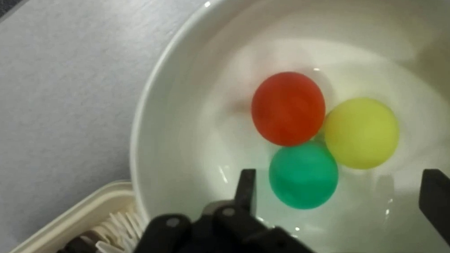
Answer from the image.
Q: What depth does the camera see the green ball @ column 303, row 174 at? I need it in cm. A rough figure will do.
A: It's roughly 19 cm from the lens.
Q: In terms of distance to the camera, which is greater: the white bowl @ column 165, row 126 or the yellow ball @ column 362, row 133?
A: That would be the yellow ball.
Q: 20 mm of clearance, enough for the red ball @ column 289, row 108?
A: no
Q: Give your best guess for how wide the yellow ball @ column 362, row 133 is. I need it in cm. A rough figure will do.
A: 4 cm wide.
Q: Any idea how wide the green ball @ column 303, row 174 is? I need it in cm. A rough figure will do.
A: Around 4 cm, I'd say.
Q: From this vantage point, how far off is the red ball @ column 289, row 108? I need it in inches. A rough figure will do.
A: Maybe 7 in.
